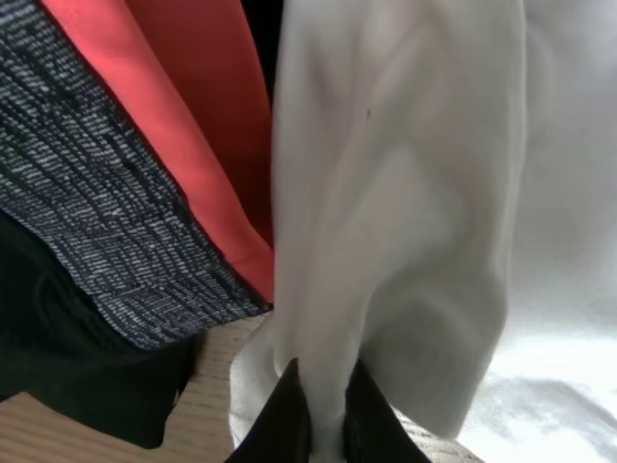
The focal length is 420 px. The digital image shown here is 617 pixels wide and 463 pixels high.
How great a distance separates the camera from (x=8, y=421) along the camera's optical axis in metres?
0.202

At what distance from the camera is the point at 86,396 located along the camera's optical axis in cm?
14.0

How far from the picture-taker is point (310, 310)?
0.097 metres

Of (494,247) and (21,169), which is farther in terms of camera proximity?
(494,247)

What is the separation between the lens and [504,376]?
5.83 inches

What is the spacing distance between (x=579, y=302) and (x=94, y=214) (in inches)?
5.76

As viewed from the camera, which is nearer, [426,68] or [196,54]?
[196,54]

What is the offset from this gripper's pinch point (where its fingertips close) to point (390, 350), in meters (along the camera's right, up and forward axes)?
(0.017, 0.004, 0.010)

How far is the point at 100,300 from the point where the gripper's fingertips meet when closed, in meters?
0.055

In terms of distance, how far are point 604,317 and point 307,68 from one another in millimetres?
126

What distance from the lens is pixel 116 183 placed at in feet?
0.265

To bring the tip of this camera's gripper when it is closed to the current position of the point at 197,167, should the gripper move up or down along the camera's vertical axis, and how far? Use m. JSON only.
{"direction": "up", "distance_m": 0.046}

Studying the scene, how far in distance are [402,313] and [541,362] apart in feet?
0.247

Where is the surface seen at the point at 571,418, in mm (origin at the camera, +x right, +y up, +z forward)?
(96, -68, 146)

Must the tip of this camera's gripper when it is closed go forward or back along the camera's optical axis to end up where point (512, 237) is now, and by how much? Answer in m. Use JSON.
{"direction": "forward", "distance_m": 0.040}

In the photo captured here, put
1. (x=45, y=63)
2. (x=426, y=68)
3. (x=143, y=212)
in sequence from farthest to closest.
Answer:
1. (x=426, y=68)
2. (x=143, y=212)
3. (x=45, y=63)

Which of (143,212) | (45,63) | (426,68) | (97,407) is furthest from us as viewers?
(97,407)

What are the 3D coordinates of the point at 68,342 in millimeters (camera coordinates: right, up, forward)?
(-59, -27, 104)

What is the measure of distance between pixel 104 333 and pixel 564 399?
0.153m

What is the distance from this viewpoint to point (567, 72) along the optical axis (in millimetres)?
123

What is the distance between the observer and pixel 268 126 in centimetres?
11.1

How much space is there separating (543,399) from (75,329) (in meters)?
0.153

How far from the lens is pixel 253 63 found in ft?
0.340

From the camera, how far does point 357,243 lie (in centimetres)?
9.7

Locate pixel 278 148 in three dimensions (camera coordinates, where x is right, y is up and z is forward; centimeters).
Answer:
(-0.8, 2.2, 11.1)

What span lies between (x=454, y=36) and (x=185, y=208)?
8.9 centimetres

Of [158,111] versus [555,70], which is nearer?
[158,111]
